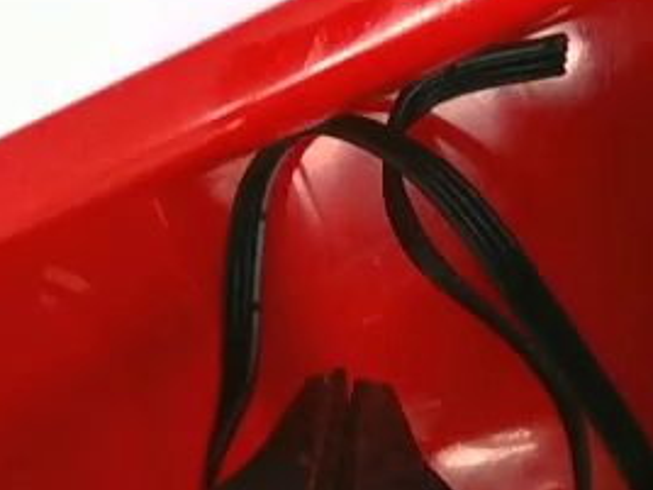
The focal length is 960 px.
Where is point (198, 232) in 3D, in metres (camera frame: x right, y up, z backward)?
(-0.021, 0.002, -0.163)

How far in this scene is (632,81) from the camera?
0.147 m

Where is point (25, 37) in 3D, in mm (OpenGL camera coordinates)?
(-54, 38, -179)

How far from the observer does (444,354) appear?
16.6 centimetres

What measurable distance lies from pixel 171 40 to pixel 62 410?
0.231 ft

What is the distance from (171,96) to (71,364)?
0.058 metres

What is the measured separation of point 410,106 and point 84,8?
0.207ft

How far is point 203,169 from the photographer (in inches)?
3.73

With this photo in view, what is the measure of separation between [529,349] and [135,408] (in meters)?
0.066

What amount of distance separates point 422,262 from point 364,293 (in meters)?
0.012

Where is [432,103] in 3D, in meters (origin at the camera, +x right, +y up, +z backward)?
(0.017, 0.023, -0.154)

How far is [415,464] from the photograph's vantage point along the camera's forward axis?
0.103m

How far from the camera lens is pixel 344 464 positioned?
104 mm

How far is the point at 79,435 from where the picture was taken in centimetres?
13.4

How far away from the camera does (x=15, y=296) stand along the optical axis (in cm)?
12.7

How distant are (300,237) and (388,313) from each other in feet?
0.066

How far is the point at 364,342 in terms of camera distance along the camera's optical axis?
6.66 inches

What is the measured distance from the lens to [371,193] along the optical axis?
163 millimetres
